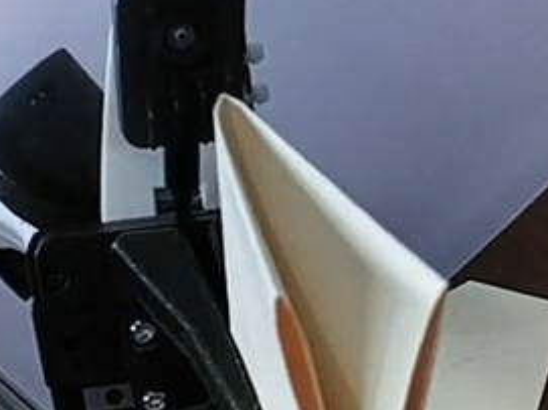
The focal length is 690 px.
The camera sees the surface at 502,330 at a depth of 65.8 centimeters.
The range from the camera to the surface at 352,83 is 76.8 centimeters.
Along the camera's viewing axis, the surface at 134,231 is 19.0 centimeters out.
